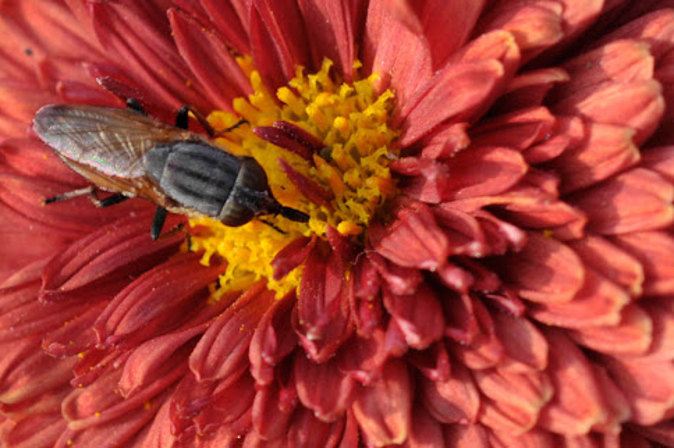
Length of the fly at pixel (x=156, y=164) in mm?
I'd say 11 millimetres.

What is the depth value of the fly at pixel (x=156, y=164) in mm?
Somewhere near 53 millimetres.

